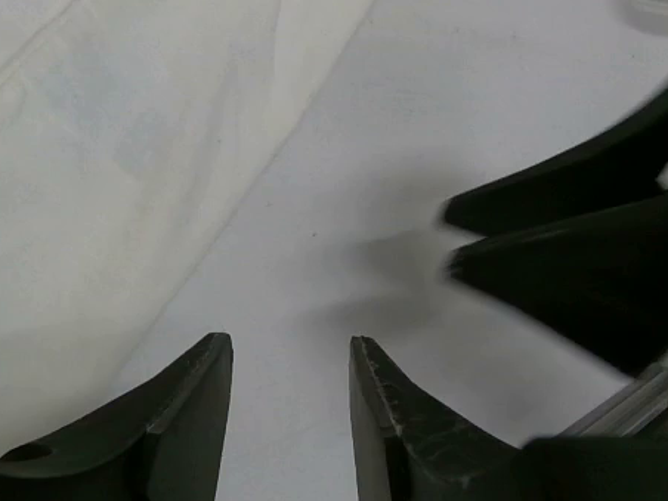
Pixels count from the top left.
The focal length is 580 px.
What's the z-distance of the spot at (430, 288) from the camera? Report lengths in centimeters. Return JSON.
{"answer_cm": 33.8}
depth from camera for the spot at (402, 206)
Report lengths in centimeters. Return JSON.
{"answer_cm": 32.1}
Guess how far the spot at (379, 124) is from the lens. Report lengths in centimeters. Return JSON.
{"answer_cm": 30.9}
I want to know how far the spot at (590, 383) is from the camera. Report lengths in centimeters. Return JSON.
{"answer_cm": 48.2}
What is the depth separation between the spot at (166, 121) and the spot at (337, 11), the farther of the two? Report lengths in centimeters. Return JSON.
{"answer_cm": 6.3}
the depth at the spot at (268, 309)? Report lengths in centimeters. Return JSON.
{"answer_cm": 26.0}
